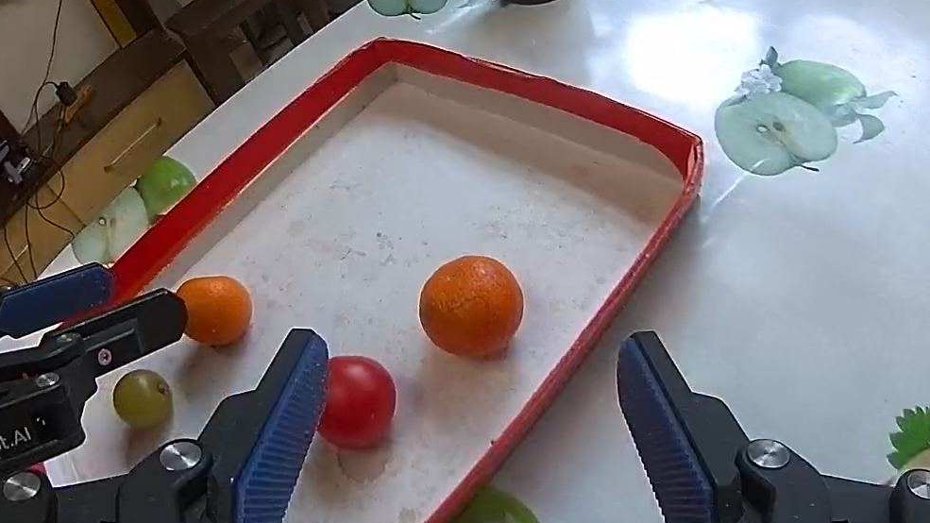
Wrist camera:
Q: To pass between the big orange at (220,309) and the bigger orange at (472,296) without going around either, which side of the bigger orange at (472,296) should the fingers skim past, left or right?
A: left
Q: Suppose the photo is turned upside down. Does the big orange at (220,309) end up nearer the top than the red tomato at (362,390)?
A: no
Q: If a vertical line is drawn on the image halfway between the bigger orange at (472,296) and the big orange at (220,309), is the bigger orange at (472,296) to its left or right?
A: right
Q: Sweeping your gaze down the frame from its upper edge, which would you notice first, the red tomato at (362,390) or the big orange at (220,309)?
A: the big orange
